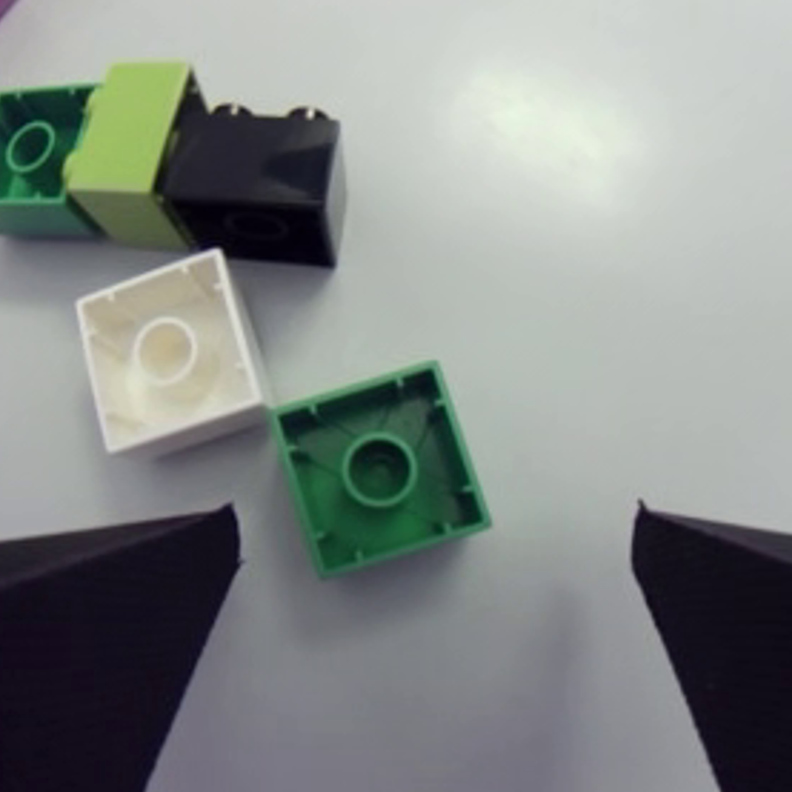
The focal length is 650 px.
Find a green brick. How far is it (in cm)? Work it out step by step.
Pixel: (387, 493)
Edge pixels: (355, 387), (404, 552)
Apparent size = sqrt((404 - 355)**2 + (552 - 387)**2) = 172 px
Actual size ~ 3.1 cm
Depth = focal length * actual size / apparent size = 650 * 3.1 / 172 = 11.7 cm
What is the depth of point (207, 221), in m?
0.120
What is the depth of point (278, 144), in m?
0.114
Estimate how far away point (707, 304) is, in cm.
14.7
